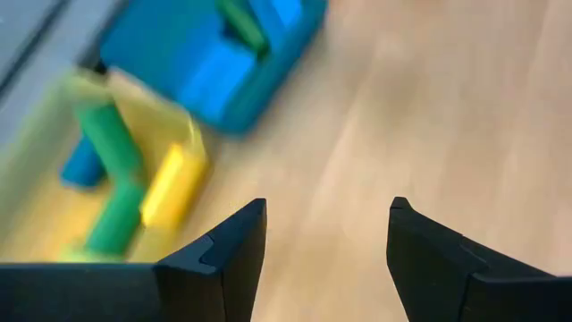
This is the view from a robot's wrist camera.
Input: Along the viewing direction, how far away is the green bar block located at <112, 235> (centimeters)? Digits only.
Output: 22.1
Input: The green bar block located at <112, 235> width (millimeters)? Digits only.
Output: 28
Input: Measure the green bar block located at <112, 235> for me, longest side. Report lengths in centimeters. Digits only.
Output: 5.7
